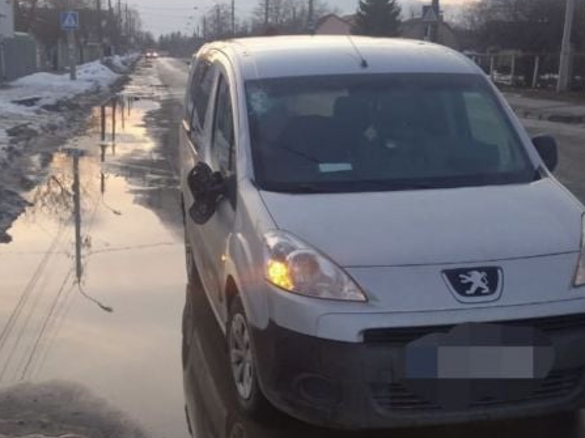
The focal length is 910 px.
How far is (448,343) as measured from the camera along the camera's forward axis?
3.80 metres

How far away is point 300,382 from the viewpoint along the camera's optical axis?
3.97 m

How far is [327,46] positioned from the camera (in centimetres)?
583

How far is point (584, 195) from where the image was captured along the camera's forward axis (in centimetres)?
1150

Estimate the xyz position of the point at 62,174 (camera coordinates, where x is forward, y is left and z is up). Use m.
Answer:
(13.52, 3.41, 0.66)

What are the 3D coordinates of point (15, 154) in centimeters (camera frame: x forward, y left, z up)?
(1561, 474, 109)

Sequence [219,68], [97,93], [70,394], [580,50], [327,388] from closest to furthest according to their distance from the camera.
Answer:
1. [327,388]
2. [70,394]
3. [219,68]
4. [97,93]
5. [580,50]

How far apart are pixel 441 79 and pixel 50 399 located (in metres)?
2.91

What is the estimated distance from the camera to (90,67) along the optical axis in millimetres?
59274

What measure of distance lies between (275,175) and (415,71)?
1.27 meters

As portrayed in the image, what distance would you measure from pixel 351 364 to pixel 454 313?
0.49m

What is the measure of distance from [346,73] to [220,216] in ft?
3.74

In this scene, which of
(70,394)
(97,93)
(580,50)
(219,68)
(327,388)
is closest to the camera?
(327,388)

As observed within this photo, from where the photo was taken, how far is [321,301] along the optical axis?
12.8 ft

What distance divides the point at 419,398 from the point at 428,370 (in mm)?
145

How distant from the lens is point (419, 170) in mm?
4919

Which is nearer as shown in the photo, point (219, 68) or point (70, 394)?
point (70, 394)

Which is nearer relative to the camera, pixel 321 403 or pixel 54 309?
pixel 321 403

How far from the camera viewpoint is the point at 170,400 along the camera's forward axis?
4.87 m

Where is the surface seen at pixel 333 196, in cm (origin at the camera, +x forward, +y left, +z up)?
(457, -20, 11)

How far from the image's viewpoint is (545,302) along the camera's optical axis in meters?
3.92

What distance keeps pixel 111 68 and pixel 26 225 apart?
194ft

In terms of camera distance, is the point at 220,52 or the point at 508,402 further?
the point at 220,52
